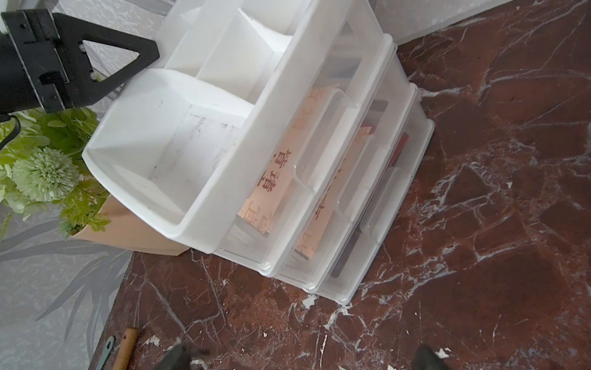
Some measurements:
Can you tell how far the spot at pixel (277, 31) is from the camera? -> roughly 282 mm
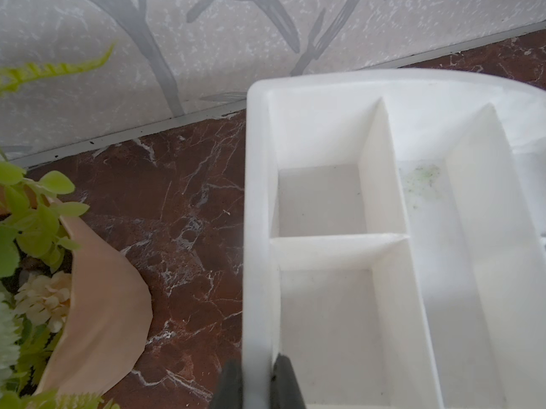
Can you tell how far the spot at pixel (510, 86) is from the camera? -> roughly 152 mm
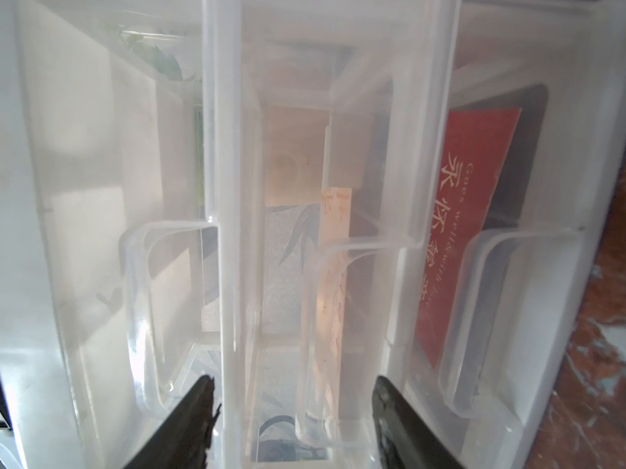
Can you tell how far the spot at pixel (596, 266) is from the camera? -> roughly 108 mm
